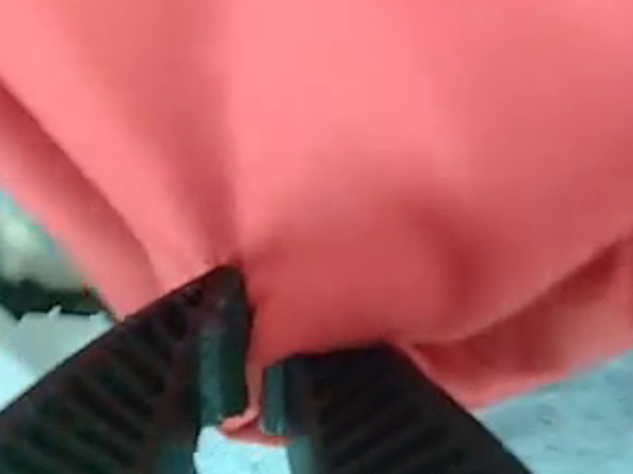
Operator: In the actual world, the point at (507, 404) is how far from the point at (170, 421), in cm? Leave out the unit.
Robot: 9.9
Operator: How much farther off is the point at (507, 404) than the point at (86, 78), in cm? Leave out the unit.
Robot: 4.4
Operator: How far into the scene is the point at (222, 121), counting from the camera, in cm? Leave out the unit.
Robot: 14.7
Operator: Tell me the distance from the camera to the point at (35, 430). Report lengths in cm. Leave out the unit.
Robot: 9.9
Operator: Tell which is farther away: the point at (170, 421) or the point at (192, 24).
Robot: point at (192, 24)
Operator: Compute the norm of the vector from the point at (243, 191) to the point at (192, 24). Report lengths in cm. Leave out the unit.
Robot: 2.8
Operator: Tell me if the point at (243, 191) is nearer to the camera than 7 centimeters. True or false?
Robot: false
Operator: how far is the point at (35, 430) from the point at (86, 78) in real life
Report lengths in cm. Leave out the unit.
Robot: 6.4
